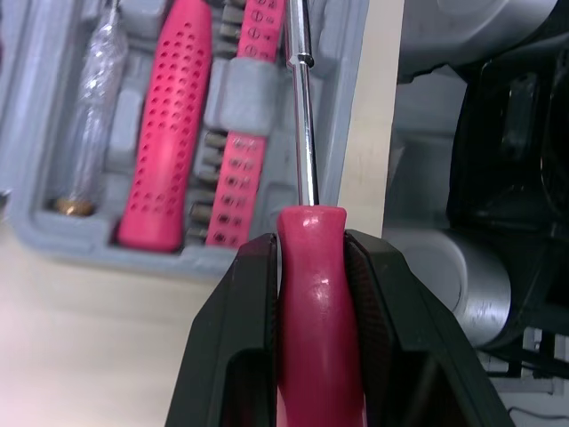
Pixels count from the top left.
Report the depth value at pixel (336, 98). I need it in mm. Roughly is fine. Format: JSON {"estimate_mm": 157}
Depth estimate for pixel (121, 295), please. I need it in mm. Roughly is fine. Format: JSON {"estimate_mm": 154}
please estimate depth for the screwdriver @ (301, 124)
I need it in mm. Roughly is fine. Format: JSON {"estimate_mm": 105}
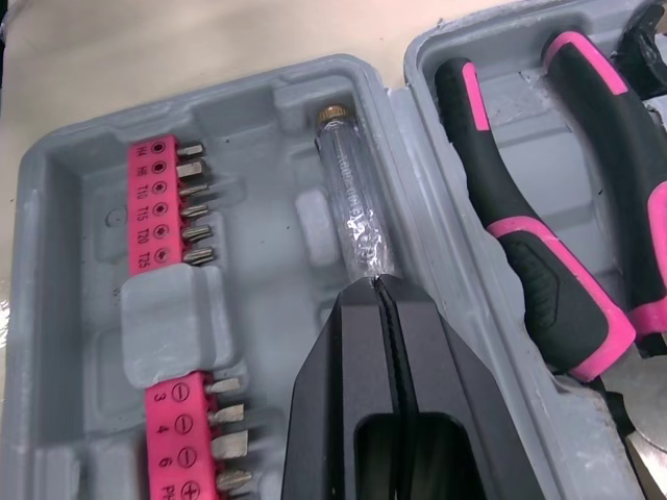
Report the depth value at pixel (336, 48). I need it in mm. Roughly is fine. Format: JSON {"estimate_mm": 160}
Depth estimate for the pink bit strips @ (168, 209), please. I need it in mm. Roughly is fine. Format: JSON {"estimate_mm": 125}
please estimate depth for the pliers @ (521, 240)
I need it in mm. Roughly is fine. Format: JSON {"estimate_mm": 107}
